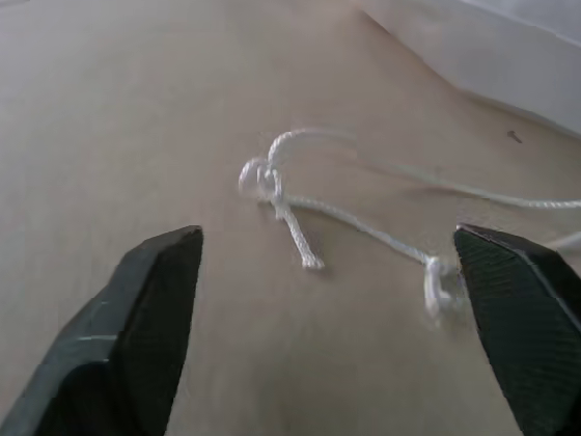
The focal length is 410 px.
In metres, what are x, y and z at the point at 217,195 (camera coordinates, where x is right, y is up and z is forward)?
(-0.024, 0.007, 0.138)

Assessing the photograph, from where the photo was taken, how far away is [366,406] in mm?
97

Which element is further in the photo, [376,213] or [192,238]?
[376,213]

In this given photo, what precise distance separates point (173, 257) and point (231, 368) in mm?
33

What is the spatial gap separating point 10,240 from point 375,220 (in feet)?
0.37

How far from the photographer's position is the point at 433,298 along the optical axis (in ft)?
0.40

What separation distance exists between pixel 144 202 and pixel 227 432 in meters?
0.08

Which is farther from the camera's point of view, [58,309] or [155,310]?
[58,309]

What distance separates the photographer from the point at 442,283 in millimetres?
128

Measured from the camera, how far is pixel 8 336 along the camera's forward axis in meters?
0.10

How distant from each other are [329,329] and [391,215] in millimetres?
52

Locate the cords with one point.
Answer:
(297, 235)

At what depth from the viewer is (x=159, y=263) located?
0.07 metres

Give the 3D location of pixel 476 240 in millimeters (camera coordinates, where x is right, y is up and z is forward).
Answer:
(41, -5, 90)

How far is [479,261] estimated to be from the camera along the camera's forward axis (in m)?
0.09

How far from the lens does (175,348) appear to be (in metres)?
0.07

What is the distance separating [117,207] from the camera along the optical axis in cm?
13.0

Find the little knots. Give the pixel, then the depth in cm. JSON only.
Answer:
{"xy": [265, 181], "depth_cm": 14.0}

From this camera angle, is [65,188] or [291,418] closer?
[291,418]
